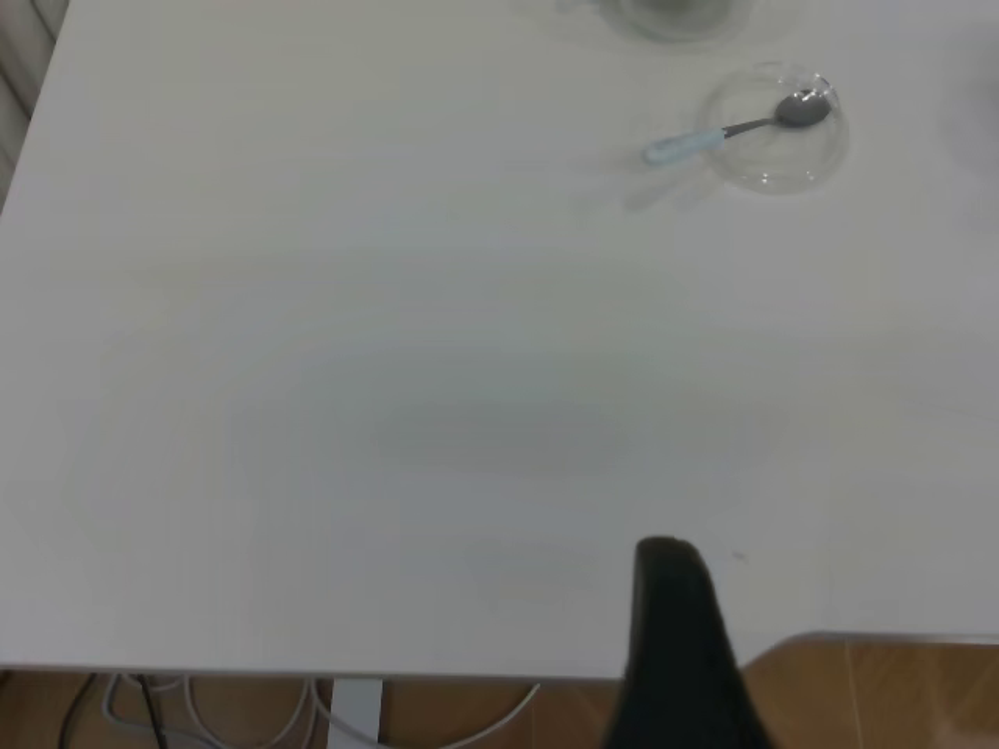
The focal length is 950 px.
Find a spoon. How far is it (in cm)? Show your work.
Pixel: (806, 108)
Endpoints: (645, 162), (827, 101)
Size in the image = sqrt((827 - 645)^2 + (162 - 101)^2) = 192 px
Physical size ≈ 12.1 cm
Depth = focal length * physical size / size in the image = 950 * 12.1 / 192 = 59.9 cm
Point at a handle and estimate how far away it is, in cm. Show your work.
Pixel: (664, 152)
Endpoints: (643, 156), (723, 140)
Size in the image = sqrt((723 - 643)^2 + (156 - 140)^2) = 82 px
Physical size ≈ 4.9 cm
Depth = focal length * physical size / size in the image = 950 * 4.9 / 82 = 56.8 cm
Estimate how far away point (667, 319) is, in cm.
53.1
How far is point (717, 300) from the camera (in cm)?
53.5
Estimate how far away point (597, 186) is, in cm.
56.9
